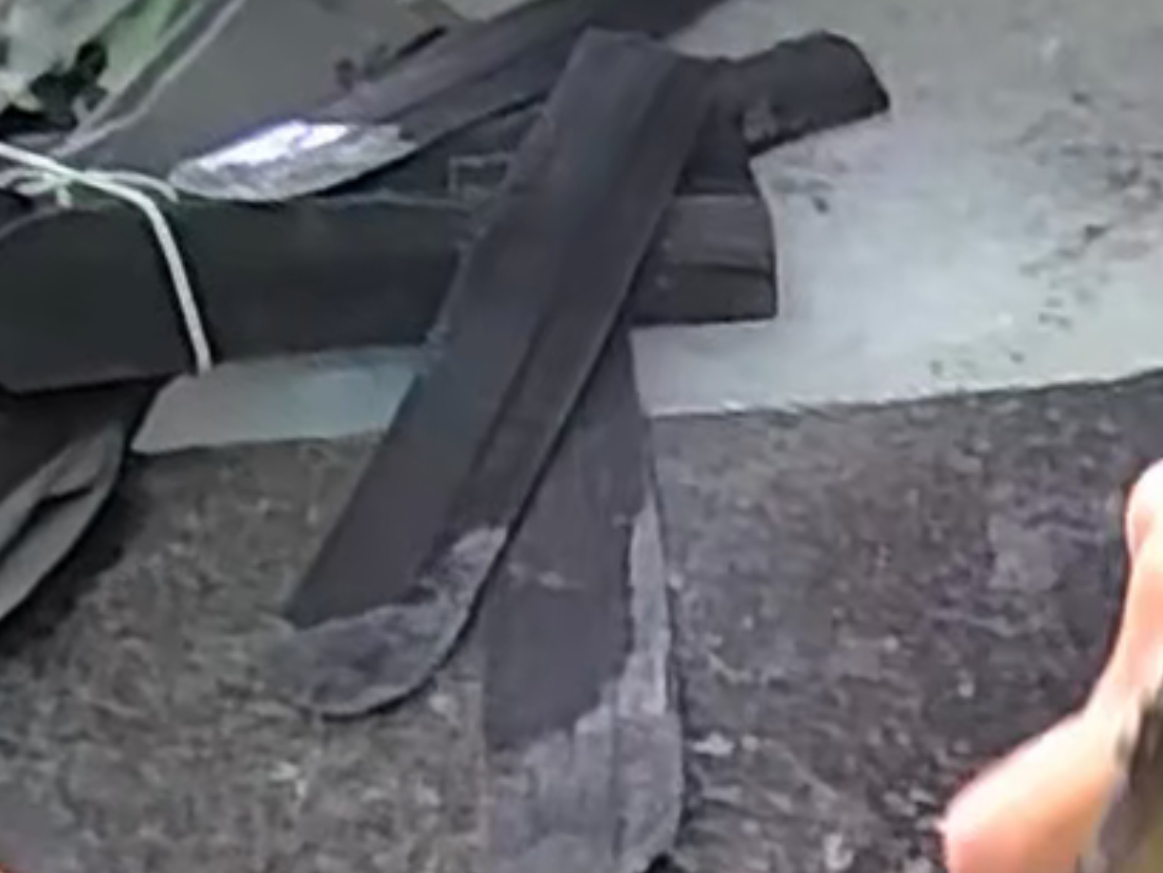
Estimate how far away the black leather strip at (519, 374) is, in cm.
43.7
